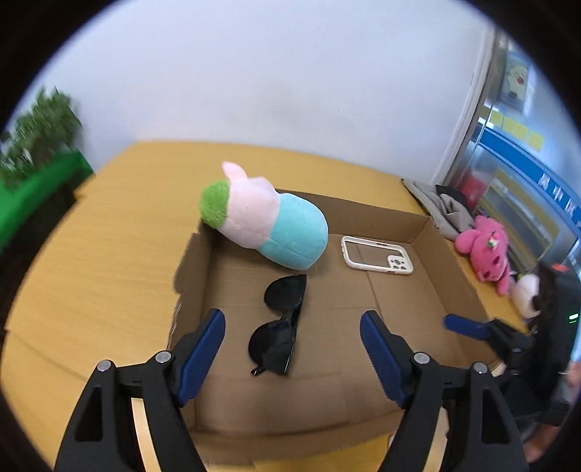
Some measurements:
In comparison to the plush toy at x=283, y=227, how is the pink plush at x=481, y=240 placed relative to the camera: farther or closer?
farther
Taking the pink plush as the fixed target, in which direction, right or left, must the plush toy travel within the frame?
right
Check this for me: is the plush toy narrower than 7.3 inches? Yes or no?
yes
